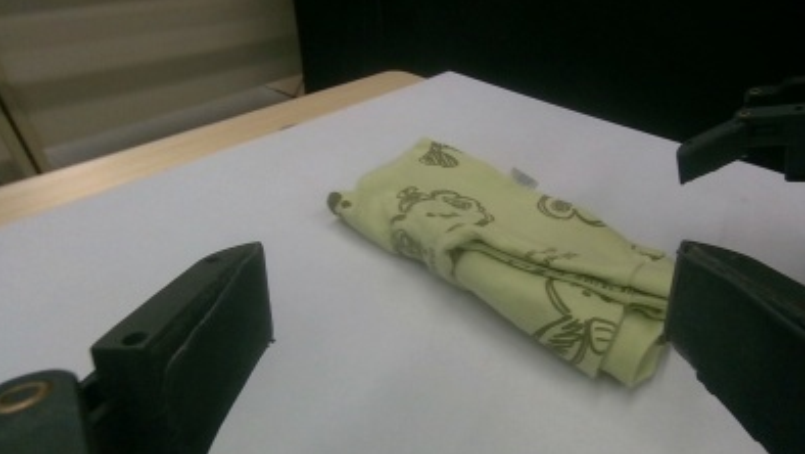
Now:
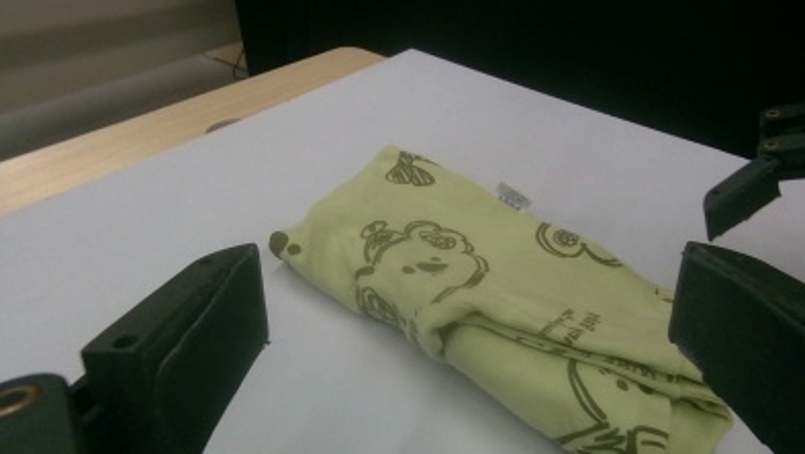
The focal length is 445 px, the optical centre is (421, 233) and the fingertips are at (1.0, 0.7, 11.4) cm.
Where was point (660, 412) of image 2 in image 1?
[613, 312]
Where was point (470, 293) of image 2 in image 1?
[476, 227]
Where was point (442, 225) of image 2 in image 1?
[461, 194]
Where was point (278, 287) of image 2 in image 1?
[332, 235]
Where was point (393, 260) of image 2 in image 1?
[420, 209]
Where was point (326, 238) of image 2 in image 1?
[371, 197]
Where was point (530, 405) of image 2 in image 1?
[515, 308]
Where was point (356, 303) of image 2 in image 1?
[391, 244]
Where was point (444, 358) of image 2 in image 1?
[454, 278]
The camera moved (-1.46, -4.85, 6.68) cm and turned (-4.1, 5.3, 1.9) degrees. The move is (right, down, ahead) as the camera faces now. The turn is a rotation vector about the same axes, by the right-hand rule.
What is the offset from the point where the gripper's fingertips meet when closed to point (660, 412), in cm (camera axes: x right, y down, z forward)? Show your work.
Match in image 1: (613, 312)
Lens distortion: small
With the camera's turn undone = (613, 312) rotated by (4.1, -5.3, -1.9) degrees = (566, 272)
Shift in y = 272 - 412 = -140 px
Pixels from centre = 272 - 233 = 39 px
Depth = (focal length * move down - pixels from centre * move ahead) / shift = (445 * (-4.85) - 39 * 6.68) / (-140) = (-2158.25 - 260.52) / (-140) = -2418.77 / (-140) = 17.3 cm
Right of the camera = (x - centre x) * depth / focal length = (660 - 421) * 17.3 / 445 = 9.3 cm
Down from the camera = (y - centre y) * depth / focal length = (412 - 233) * 17.3 / 445 = 7.0 cm
Offset = (right, down, depth) - fingertips = (9.3, 7.0, 17.3) - (1.0, 0.7, 11.4) = (8.3, 6.3, 5.9) cm
Is that point where the fingertips would close? no
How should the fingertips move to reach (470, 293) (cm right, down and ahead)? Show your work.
Match in image 1: (476, 227)
Lens distortion: small
With the camera's turn undone = (476, 227) rotated by (4.1, -5.3, -1.9) degrees = (434, 194)
Shift in y = 194 - 293 = -99 px
Pixels from centre = 194 - 233 = -39 px
Depth = (focal length * move down - pixels from centre * move ahead) / shift = (445 * (-4.85) - (-39) * 6.68) / (-99) = (-2158.25 - (-260.52)) / (-99) = -1897.73 / (-99) = 19.2 cm
Right of the camera = (x - centre x) * depth / focal length = (470 - 421) * 19.2 / 445 = 2.1 cm
Down from the camera = (y - centre y) * depth / focal length = (293 - 233) * 19.2 / 445 = 2.6 cm
Offset = (right, down, depth) - fingertips = (2.1, 2.6, 19.2) - (1.0, 0.7, 11.4) = (1.1, 1.9, 7.8) cm
Is that point where the fingertips would close? no
